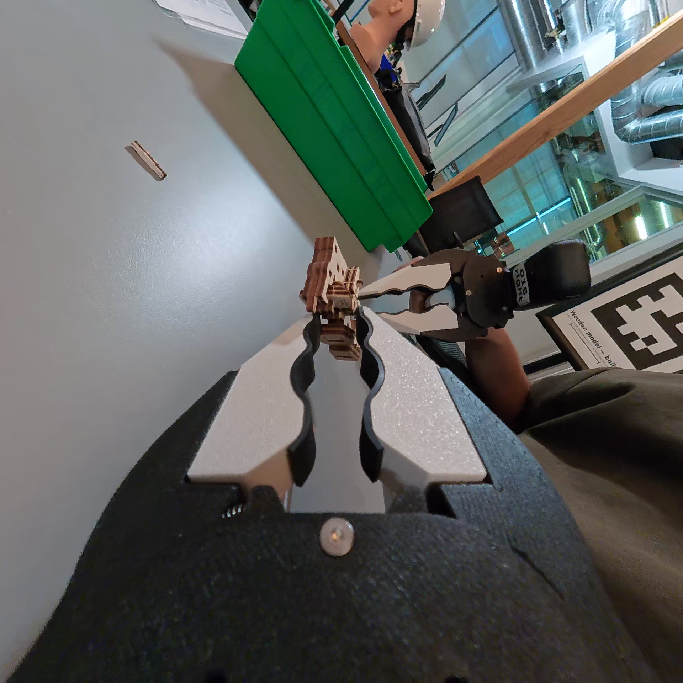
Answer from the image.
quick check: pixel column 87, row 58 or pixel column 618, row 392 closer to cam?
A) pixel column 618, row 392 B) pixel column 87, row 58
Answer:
B
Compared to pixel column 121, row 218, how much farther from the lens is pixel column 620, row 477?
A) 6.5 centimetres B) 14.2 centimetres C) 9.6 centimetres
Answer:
C
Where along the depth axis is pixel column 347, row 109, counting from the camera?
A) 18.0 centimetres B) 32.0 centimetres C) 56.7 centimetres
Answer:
B
